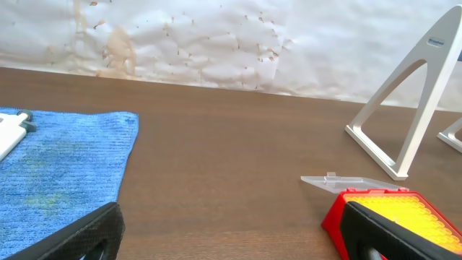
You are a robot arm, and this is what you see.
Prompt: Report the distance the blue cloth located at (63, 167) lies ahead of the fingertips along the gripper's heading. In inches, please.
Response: Roughly 6.8 inches.

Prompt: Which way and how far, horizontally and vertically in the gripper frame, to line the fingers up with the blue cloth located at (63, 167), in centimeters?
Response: Move 23.1 centimeters to the left and 10.9 centimeters down.

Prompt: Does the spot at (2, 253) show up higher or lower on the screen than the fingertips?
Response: The spot at (2, 253) is lower in the frame.

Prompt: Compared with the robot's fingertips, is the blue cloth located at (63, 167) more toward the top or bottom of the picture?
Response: The blue cloth located at (63, 167) is closer to the top edge than the robot's fingertips.

